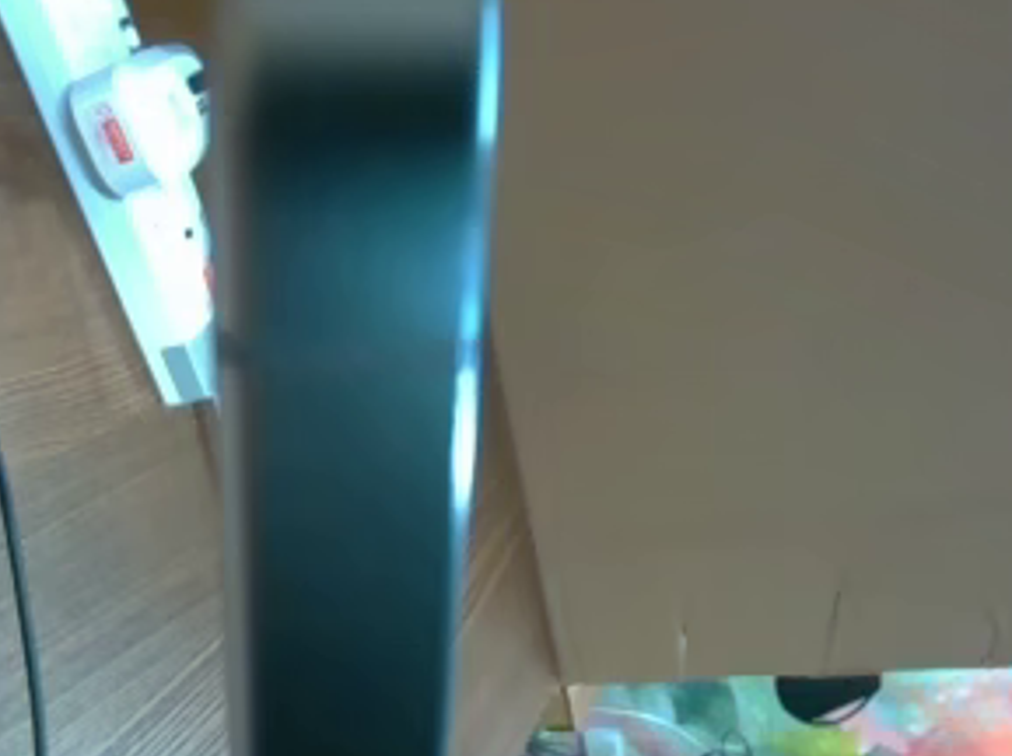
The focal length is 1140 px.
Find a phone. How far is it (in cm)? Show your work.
Position in the image: (355, 414)
Edge pixels: (229, 521), (467, 521)
Span in pixels = 467 − 229 = 238 px
True span ≈ 1.0 cm
Distance from the camera = focal length × true span / span in pixels = 1140 × 1.0 / 238 = 4.8 cm
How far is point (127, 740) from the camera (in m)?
0.491
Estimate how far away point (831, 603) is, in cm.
87.2
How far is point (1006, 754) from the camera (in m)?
2.243
